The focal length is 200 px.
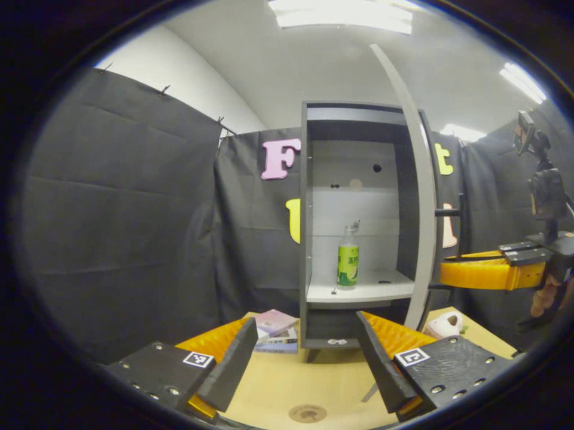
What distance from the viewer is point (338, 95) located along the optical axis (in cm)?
193.1

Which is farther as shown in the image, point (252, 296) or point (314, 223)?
point (252, 296)

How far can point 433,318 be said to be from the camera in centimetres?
59.5

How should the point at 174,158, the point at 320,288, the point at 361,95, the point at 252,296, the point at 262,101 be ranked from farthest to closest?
the point at 262,101, the point at 361,95, the point at 252,296, the point at 174,158, the point at 320,288

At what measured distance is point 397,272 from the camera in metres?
0.625

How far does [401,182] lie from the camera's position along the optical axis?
2.110ft

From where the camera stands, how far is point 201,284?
96.9cm

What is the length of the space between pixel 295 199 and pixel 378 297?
2.567ft

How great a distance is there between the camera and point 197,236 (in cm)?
101.3

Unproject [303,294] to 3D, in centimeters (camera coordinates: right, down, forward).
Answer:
(4.0, 23.2, 45.4)

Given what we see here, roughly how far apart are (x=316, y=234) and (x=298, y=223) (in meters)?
0.331

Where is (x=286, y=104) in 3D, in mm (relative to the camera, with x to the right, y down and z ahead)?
(-44, -1741, 2235)

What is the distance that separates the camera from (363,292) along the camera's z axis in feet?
1.537

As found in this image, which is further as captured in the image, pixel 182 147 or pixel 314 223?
pixel 182 147

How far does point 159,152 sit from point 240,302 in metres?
1.082

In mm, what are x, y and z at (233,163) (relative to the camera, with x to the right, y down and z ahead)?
(-364, -389, 1212)

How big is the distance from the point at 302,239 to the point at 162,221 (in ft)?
2.525

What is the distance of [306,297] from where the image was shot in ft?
1.523

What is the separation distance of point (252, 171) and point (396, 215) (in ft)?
2.953

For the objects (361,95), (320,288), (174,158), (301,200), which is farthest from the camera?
(361,95)

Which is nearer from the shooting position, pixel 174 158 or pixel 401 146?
pixel 401 146

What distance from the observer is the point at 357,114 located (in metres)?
0.470

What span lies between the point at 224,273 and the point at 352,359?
87.8 cm
